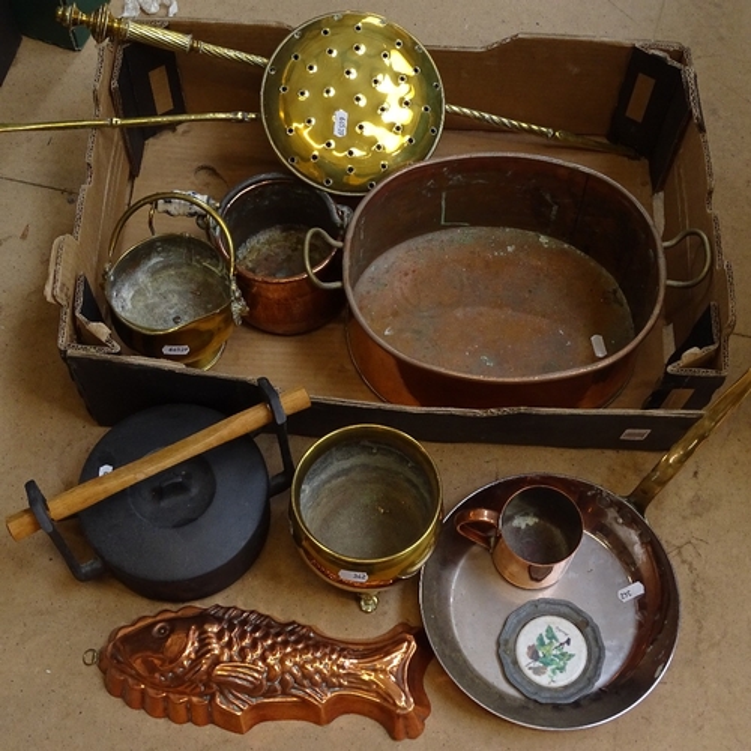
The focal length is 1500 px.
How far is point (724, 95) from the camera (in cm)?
178.4
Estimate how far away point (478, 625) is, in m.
1.459
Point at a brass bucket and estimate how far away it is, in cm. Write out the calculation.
Position in the image: (365, 509)
Opposite edges: (361, 609), (371, 425)
Apparent size = √((371 − 361)² + (609 − 425)²) = 184 px
Physical size ≈ 18.1 cm
Distance from the camera = focal length × physical size ÷ apparent size = 1500 × 18.1 ÷ 184 = 147.6 cm
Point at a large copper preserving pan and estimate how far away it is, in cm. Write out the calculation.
Position in the image: (502, 283)
Opposite edges: (346, 286), (706, 271)
Apparent size = √((706 − 346)² + (286 − 271)²) = 360 px
Physical size ≈ 38.6 cm
Distance from the camera = focal length × physical size ÷ apparent size = 1500 × 38.6 ÷ 360 = 160.8 cm
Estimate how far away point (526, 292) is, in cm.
162.6
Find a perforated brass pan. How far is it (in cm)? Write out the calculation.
Position in the image: (352, 101)
Opposite edges: (262, 110), (442, 92)
Apparent size = √((442 − 262)² + (110 − 92)²) = 181 px
Physical size ≈ 19.2 cm
Distance from the camera = focal length × physical size ÷ apparent size = 1500 × 19.2 ÷ 181 = 159.1 cm
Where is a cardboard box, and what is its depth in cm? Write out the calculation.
Position in the image: (323, 356)
Opposite edges: (53, 248), (714, 230)
Apparent size = √((714 − 53)² + (248 − 230)²) = 661 px
Physical size ≈ 70.4 cm
Distance from the camera = focal length × physical size ÷ apparent size = 1500 × 70.4 ÷ 661 = 159.8 cm
